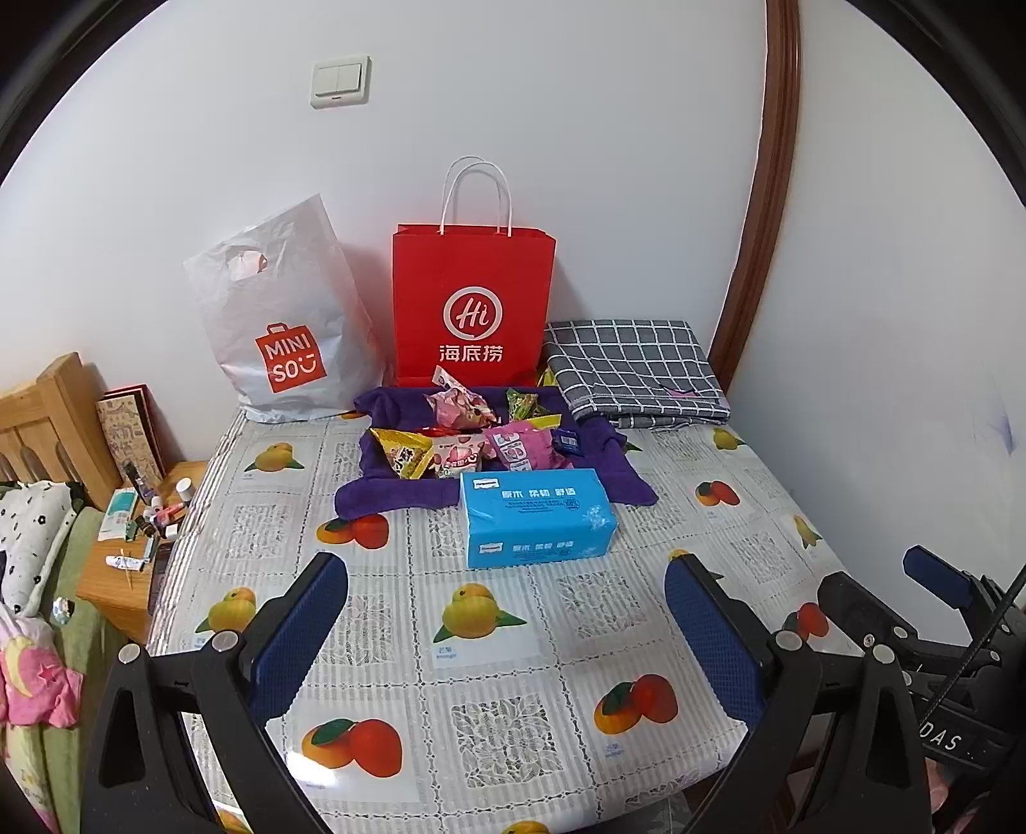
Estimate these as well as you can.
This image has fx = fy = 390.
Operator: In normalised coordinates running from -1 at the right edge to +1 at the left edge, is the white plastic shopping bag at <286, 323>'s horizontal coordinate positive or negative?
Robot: positive
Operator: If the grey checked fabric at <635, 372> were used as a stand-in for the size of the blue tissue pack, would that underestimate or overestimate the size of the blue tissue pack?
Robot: overestimate
